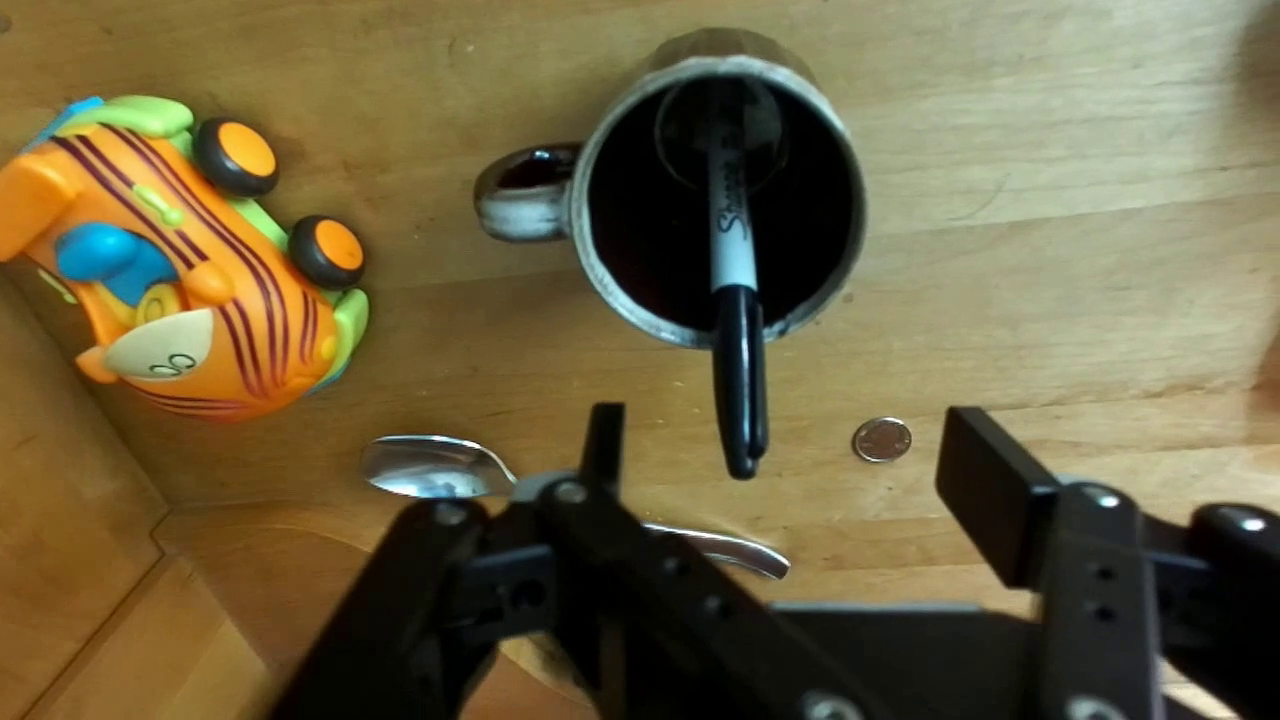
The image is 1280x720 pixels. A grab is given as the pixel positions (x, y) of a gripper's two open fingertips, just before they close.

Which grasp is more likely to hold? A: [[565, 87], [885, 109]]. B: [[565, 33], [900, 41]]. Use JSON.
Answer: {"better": "A", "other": "slips"}

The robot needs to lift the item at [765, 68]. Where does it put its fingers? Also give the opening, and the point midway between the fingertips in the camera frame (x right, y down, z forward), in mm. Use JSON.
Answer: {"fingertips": [[597, 55], [873, 224]], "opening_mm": 89, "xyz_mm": [26, -60, 199]}

